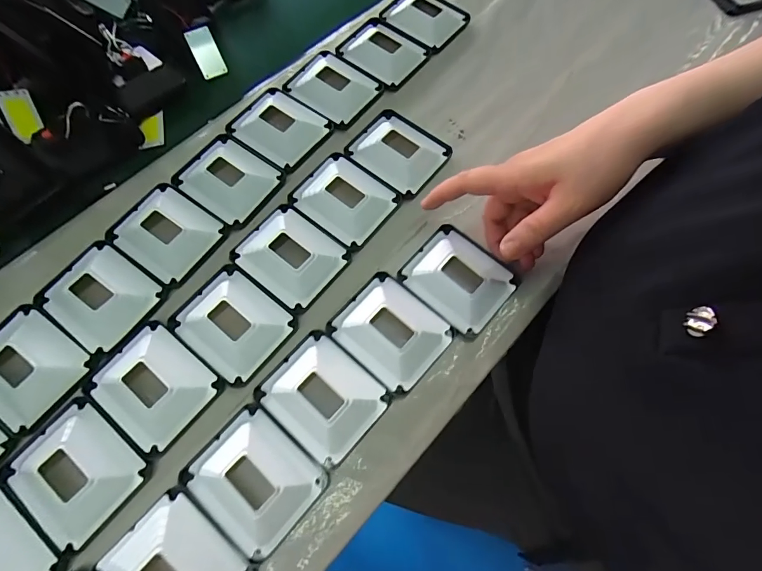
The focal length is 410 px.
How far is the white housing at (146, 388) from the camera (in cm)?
28.4
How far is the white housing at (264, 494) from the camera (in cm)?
26.5
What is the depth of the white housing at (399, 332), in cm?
30.2
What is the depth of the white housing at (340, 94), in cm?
39.1
